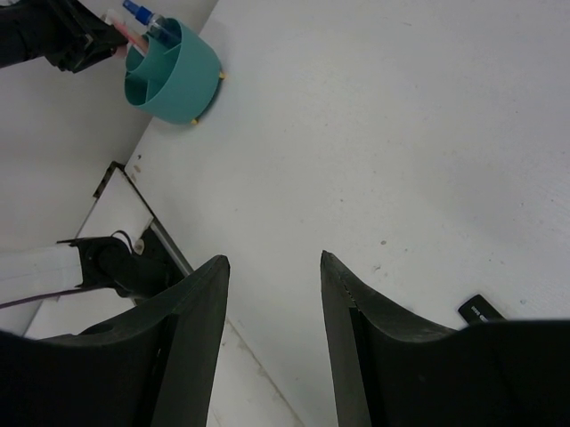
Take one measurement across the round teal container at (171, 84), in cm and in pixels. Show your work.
Real span ≈ 13.8 cm
Edges: (133, 48), (211, 100)
Span in pixels = sqrt((211 - 133)^2 + (100 - 48)^2) = 94 px
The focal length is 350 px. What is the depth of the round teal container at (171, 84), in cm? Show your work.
Depth = focal length * real span / span in pixels = 350 * 13.8 / 94 = 51.4 cm
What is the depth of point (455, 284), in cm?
31.6
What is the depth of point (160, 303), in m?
0.091
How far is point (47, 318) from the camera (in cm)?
77.3
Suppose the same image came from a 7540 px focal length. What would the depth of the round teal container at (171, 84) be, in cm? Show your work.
Depth = focal length * real span / span in pixels = 7540 * 13.8 / 94 = 1106.9 cm
